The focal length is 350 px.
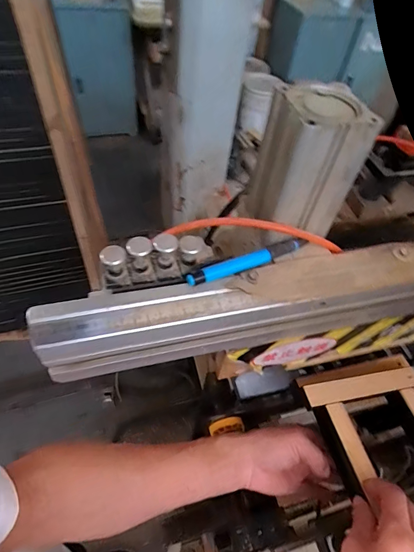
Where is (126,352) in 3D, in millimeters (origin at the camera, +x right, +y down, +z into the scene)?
(-72, 69, 314)

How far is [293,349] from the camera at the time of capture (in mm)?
403

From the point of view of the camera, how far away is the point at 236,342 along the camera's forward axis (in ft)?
1.14

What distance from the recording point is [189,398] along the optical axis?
1534mm

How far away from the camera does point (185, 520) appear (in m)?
1.19

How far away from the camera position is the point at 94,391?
56.28 inches

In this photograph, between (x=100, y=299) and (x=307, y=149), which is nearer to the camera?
(x=307, y=149)

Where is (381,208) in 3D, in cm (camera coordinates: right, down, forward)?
(34.6, -13.4, 69.2)

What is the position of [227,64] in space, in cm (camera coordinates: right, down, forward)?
(4.1, -41.2, 67.8)

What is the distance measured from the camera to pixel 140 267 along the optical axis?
29.2 cm

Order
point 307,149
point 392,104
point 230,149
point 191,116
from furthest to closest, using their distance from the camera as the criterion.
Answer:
point 392,104 → point 230,149 → point 191,116 → point 307,149

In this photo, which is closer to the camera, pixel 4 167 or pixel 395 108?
pixel 4 167

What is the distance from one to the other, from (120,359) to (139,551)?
120.7 cm

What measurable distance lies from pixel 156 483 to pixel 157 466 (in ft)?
0.05

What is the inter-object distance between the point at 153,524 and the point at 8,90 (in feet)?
4.35

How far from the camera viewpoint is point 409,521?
1.035ft

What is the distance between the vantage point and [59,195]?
2.003ft

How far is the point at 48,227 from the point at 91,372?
0.43 metres

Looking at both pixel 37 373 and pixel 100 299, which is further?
pixel 37 373

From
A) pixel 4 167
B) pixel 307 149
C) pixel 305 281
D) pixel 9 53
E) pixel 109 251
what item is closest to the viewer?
pixel 307 149

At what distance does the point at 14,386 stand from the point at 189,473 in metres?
1.40

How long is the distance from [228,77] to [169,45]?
6.05 inches

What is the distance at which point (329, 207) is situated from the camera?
309 mm
